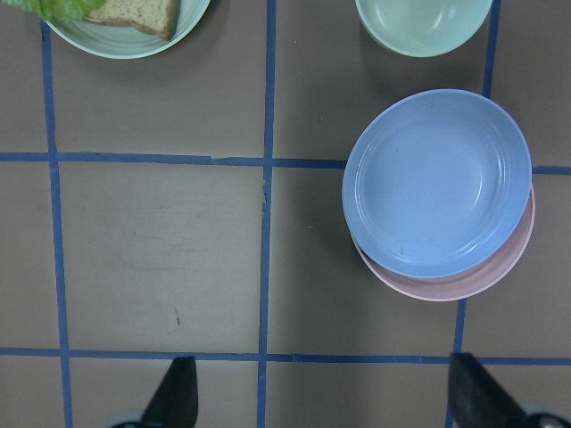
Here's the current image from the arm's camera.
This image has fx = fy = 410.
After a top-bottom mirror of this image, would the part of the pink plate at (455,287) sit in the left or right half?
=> right
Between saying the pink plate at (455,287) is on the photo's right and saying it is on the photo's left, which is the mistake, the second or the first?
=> the second
